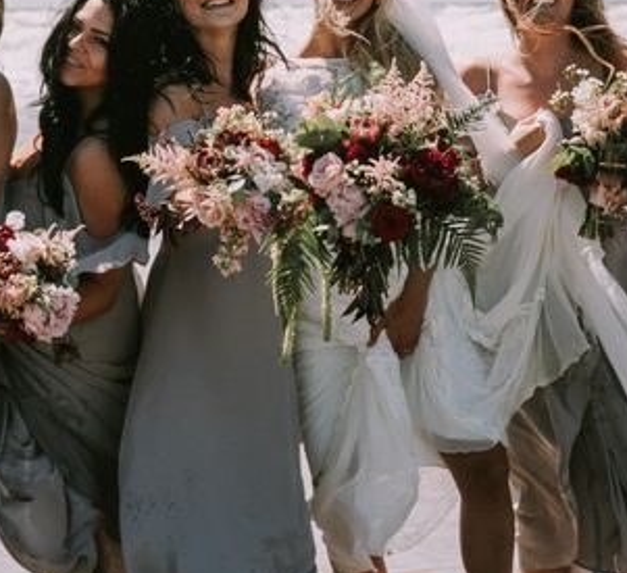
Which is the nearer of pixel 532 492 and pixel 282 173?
pixel 282 173

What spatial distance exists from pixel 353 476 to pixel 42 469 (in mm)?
896

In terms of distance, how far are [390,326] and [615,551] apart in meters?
0.96

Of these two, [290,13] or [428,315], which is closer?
[428,315]

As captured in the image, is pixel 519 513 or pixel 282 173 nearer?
pixel 282 173

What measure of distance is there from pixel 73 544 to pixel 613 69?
2.09 m

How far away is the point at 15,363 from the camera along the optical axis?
18.9ft

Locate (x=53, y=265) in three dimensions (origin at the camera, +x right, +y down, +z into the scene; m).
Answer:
(-0.66, -0.05, 5.31)

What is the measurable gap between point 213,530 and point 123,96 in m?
1.16

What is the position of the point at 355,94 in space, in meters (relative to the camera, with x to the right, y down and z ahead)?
(0.12, -0.55, 6.02)

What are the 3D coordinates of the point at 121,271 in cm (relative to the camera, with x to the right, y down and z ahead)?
(-51, -4, 561)

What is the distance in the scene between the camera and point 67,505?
5667 mm

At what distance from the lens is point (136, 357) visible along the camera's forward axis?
580 cm

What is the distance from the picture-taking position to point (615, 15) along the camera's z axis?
43966 millimetres

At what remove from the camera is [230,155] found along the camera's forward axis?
510 cm

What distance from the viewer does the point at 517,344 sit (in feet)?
20.0

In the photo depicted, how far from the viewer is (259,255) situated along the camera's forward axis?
5589mm

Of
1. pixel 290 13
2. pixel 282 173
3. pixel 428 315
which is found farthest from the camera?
pixel 290 13

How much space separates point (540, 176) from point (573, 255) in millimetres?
246

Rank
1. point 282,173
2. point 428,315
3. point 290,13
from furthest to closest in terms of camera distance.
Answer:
point 290,13
point 428,315
point 282,173

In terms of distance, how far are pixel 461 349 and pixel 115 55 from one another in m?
1.35

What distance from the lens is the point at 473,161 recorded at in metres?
5.32

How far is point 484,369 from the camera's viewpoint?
20.0 ft
